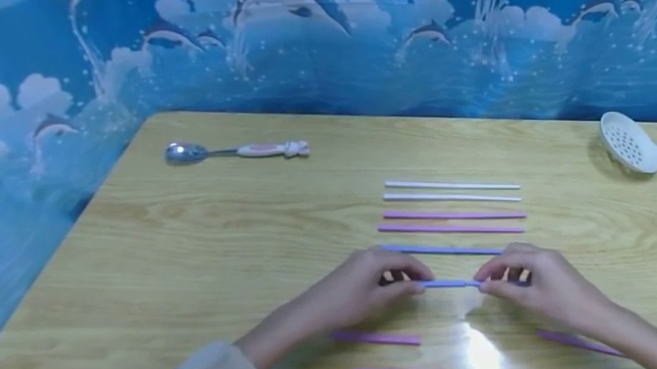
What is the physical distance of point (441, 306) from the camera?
0.510m

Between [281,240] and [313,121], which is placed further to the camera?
[313,121]

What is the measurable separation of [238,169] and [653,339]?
0.513 m

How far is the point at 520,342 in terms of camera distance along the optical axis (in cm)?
47.3

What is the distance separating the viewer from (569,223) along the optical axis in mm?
546

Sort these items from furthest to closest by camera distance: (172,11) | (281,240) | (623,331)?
(172,11), (281,240), (623,331)

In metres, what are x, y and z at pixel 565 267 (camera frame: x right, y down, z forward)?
(0.206, 0.082, 0.405)

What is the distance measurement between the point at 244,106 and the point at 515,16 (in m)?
0.433

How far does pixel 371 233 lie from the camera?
584 mm

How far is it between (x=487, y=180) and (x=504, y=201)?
38mm

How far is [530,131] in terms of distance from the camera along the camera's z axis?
65.4 centimetres

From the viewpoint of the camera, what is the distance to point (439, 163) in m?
0.630

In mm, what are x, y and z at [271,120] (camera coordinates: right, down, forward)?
(-84, -106, 727)

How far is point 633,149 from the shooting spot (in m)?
0.578

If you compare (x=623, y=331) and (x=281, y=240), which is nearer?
(x=623, y=331)

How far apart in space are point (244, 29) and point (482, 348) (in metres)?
0.522

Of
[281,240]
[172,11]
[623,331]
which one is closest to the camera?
[623,331]

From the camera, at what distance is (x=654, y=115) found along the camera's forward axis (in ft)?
2.153

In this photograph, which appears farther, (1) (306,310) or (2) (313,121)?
(2) (313,121)

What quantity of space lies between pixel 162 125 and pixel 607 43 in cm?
64.8

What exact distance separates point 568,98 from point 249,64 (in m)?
0.467

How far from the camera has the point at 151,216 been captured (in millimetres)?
647

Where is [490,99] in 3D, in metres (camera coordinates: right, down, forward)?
(0.232, -0.133, 0.651)
